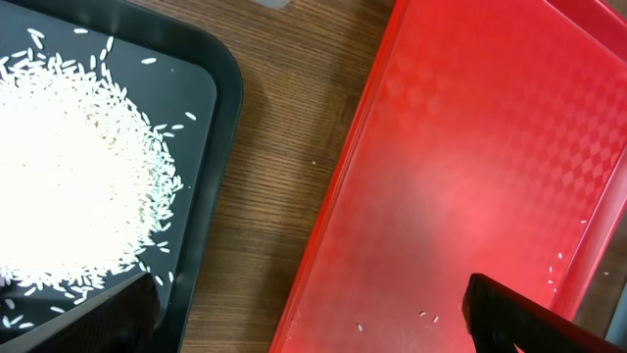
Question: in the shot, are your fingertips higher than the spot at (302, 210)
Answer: No.

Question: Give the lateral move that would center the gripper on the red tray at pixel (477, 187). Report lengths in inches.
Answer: Right: 5.2 in.

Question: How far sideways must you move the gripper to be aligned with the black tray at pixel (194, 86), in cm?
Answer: Left: 6.5 cm.

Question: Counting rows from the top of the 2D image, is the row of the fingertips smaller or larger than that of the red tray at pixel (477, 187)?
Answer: Larger.

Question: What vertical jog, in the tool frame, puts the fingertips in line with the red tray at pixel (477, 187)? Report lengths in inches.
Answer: Down: 1.9 in.

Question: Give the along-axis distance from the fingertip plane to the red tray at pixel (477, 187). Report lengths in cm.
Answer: 15.4 cm.

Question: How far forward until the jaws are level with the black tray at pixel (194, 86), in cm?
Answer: 10.7 cm.

